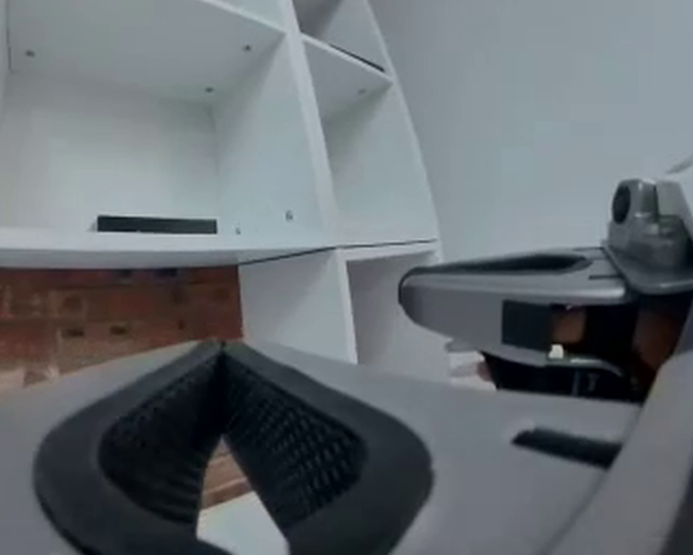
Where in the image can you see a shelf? 72,243
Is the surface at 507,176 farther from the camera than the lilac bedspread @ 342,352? Lilac bedspread not visible
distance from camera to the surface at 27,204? 29.6 centimetres
